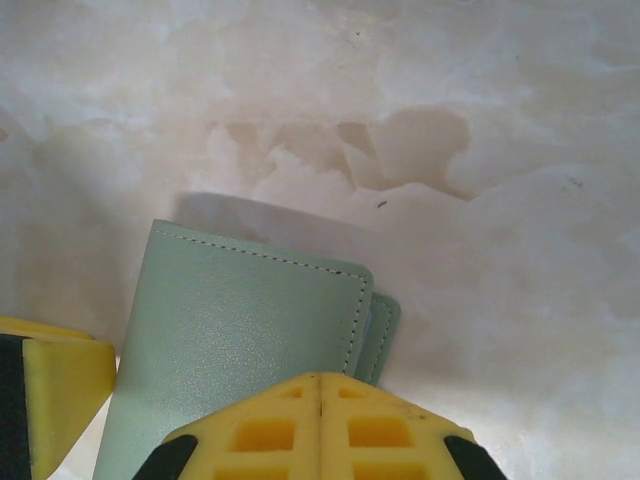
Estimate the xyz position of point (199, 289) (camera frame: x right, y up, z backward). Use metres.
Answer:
(-0.035, -0.013, -0.114)

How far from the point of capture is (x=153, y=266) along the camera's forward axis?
117 millimetres

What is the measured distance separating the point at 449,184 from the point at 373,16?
57mm

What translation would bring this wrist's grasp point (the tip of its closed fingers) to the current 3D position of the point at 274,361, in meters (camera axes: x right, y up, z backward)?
(-0.014, 0.002, -0.018)

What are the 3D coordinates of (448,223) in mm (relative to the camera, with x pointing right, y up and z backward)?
(39, 6, -120)

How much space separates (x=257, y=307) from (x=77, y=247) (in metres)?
0.077

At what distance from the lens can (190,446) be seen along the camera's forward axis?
61 millimetres

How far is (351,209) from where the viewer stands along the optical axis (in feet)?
0.408

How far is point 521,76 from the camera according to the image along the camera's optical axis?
115 millimetres

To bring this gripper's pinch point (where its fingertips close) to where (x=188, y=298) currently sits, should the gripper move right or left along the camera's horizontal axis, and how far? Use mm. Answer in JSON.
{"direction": "left", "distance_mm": 39}

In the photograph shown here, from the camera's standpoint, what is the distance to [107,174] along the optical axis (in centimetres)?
13.7

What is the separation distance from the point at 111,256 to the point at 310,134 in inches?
3.22

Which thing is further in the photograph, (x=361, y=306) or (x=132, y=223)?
(x=132, y=223)

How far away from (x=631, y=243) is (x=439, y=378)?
68mm

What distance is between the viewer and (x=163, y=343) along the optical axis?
0.382ft

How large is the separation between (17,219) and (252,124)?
0.314ft

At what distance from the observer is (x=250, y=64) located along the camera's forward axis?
128 millimetres

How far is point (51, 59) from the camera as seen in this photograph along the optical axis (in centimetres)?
13.9

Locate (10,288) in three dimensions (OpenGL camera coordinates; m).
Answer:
(-0.116, -0.016, -0.145)

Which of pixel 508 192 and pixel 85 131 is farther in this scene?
pixel 85 131

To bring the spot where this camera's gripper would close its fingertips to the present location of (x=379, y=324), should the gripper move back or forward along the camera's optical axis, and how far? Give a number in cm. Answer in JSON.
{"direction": "forward", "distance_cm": 3.0}

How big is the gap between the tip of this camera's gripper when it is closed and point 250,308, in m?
0.032

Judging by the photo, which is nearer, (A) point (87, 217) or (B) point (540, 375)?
(B) point (540, 375)

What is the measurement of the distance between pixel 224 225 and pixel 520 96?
10.0 cm

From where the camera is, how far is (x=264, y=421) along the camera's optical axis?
0.070 meters
